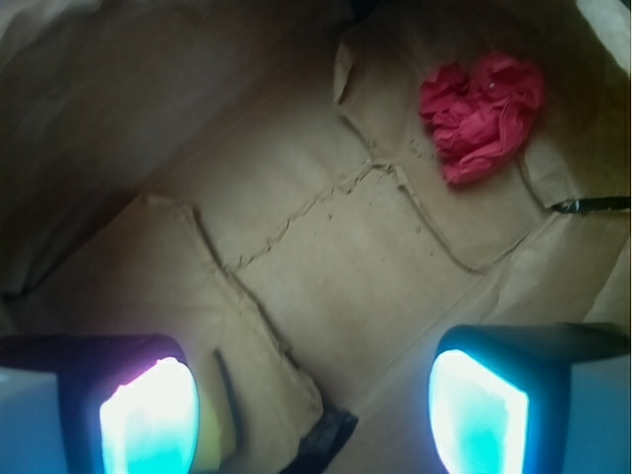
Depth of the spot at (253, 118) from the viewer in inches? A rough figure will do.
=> 8 inches
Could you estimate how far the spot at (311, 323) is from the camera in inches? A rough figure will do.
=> 7 inches
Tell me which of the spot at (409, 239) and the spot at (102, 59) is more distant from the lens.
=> the spot at (409, 239)
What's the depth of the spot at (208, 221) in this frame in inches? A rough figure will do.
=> 8 inches
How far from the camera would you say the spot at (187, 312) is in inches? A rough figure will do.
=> 8 inches
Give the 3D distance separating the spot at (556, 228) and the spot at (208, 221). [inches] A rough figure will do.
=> 8 inches
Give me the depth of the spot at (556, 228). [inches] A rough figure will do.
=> 7 inches
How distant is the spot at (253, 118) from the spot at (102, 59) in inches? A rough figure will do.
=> 3 inches
